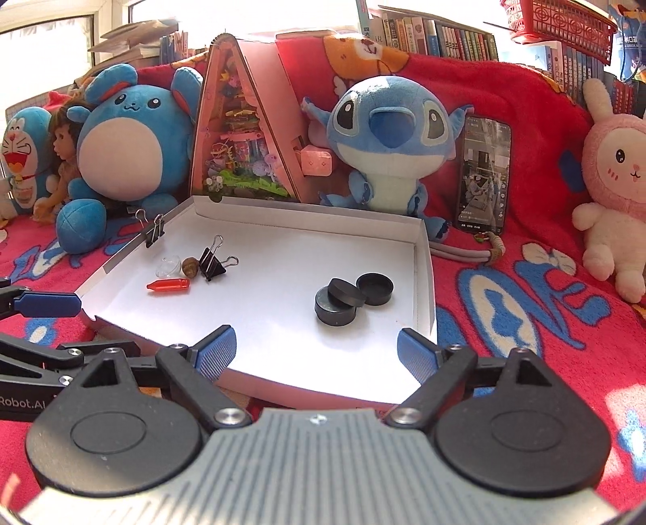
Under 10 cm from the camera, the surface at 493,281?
nope
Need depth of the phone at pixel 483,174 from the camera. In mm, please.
356 mm
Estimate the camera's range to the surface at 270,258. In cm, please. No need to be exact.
31 cm
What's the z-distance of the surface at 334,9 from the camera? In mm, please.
484 mm
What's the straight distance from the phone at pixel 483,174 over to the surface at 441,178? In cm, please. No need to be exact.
6 cm
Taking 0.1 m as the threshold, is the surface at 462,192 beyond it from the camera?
yep
